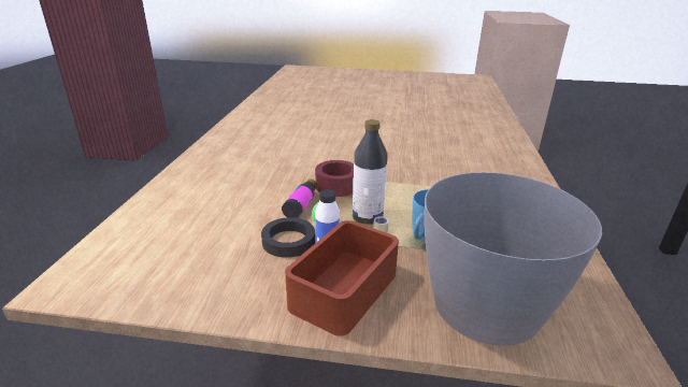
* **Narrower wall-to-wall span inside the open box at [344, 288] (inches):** 4.0
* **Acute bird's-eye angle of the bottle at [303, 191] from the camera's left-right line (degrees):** 74
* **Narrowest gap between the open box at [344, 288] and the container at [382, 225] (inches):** 3.5
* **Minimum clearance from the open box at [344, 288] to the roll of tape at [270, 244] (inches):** 2.2
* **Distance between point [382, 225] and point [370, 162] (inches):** 5.2
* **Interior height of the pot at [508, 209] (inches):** 7.3
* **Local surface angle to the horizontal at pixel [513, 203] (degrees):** 81
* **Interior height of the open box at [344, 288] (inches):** 2.6
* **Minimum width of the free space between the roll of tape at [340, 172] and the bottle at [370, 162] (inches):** 2.7
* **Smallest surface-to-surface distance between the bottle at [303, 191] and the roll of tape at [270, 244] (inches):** 1.1
